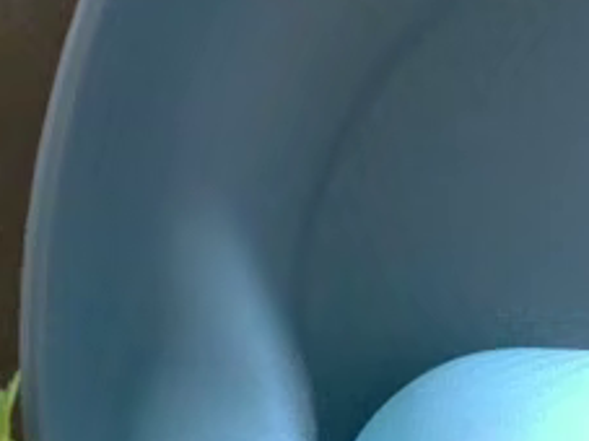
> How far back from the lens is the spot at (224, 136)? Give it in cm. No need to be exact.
13cm.
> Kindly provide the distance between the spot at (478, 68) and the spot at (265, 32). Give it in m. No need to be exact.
0.04m.
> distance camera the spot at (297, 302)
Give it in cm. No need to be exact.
13cm.
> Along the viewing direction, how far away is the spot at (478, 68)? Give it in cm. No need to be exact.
14cm.
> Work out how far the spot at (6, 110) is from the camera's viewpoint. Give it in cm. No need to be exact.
12cm.
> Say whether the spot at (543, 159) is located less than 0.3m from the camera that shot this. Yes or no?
Yes.
